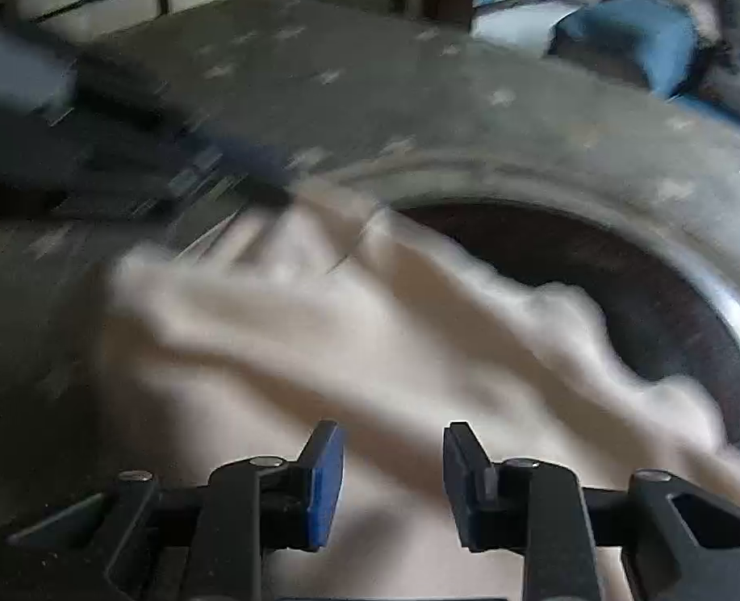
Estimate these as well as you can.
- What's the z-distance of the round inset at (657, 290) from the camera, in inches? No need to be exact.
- approximately 11 inches
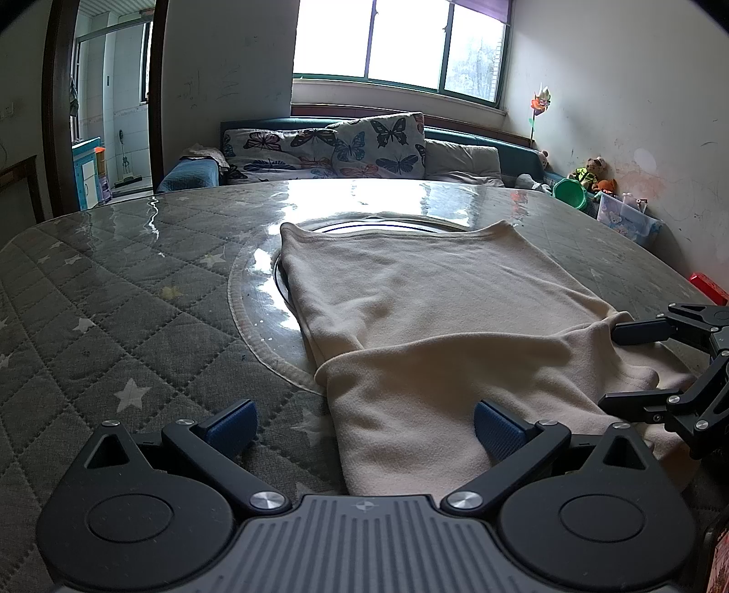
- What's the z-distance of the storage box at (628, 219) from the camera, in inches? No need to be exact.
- approximately 59 inches
